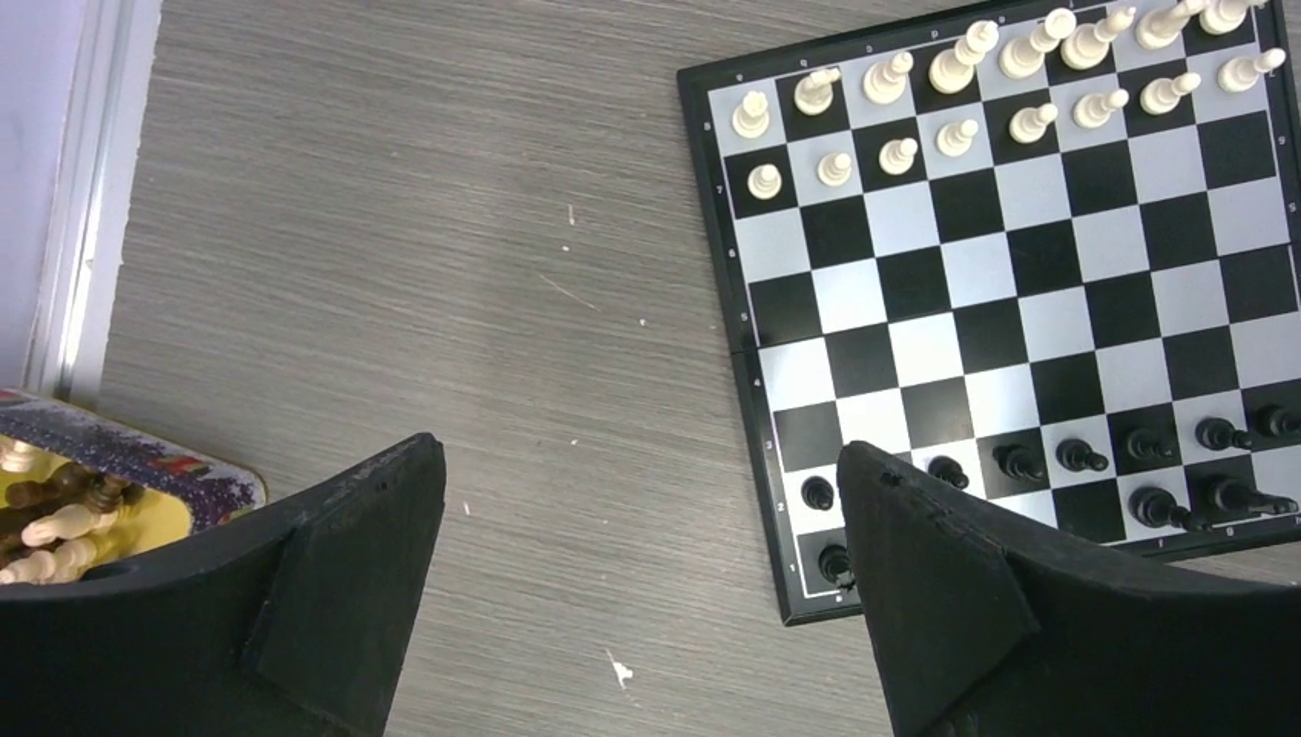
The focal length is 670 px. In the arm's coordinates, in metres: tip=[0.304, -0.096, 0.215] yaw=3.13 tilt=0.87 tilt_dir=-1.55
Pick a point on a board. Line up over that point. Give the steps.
Board: at (1022, 295)
Spot straight below the gripper: (657, 405)
Gap right in the picture ≈ 0.176 m
Gap up in the picture ≈ 0.054 m
Picture right, in the arm's axes = (cos(yaw), sin(yaw)) = (cos(3.13), sin(3.13)) = (-1.000, 0.012)
Picture up, in the arm's axes = (-sin(yaw), cos(yaw)) = (-0.012, -1.000)
Move = gap right × picture right + gap up × picture up = 0.176 × (-1.000, 0.012) + 0.054 × (-0.012, -1.000) = (-0.177, -0.052) m
Target = tip + move = (0.304, -0.096) + (-0.177, -0.052) = (0.127, -0.148) m
Length of the move = √((-0.177)² + (-0.052)²) = 0.184 m
Lined up before moving (within 0.02 m)? 0.184 ≥ 0.02, so no
